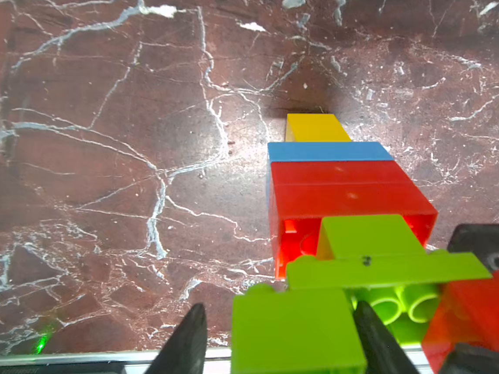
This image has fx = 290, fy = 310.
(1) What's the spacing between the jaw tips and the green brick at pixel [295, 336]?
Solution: I estimate 0.8 inches.
